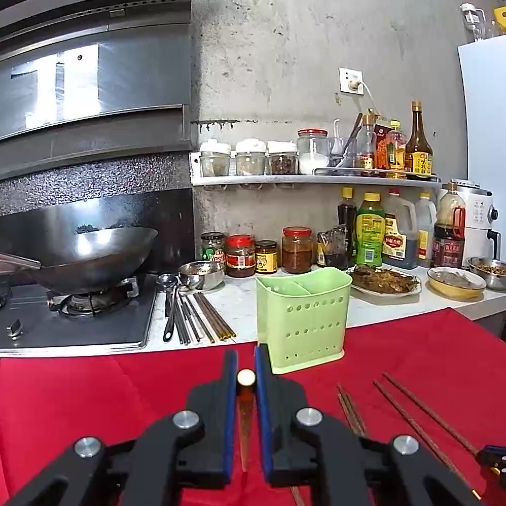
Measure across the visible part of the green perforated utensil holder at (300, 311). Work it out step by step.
True span ≈ 15.2 cm
Edge pixels: (303, 274), (306, 367)
Span in pixels = √((306 - 303)² + (367 - 274)²) = 93 px
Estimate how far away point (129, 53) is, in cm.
64.5
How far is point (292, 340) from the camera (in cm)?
45.2
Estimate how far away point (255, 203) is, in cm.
91.8
